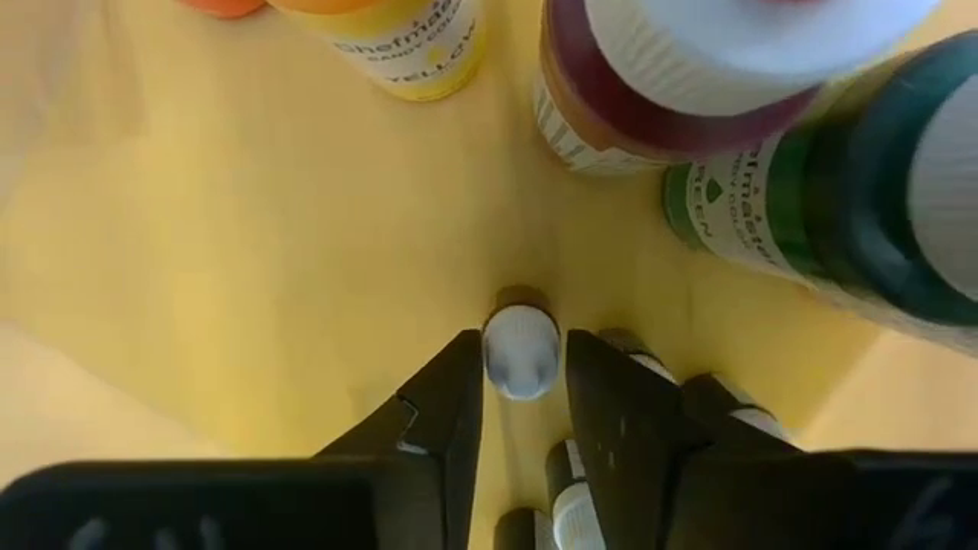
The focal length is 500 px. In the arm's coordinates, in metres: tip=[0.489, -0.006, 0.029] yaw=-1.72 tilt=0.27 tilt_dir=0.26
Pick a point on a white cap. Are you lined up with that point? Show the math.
White cap: pixel (521, 335)
Going straight down, the gripper lands at: (534, 359)
Gap right in the image ≈ -0.002 m
Gap up in the image ≈ 0.008 m
Image right, in the arm's axes = (cos(yaw), sin(yaw)) = (cos(-1.72), sin(-1.72)) = (-0.149, -0.989)
Image up, in the arm's axes = (-sin(yaw), cos(yaw)) = (0.989, -0.149)
Move = gap right * image right + gap up * image up = -0.002 * (-0.149, -0.989) + 0.008 * (0.989, -0.149) = (0.008, 0.001) m
Goal = tip + move = (0.489, -0.006) + (0.008, 0.001) = (0.497, -0.005) m
Distance to move = sqrt(0.008^2 + 0.001^2) = 0.008 m
Lined up (within 0.02 m)? 0.008 < 0.02, so yes
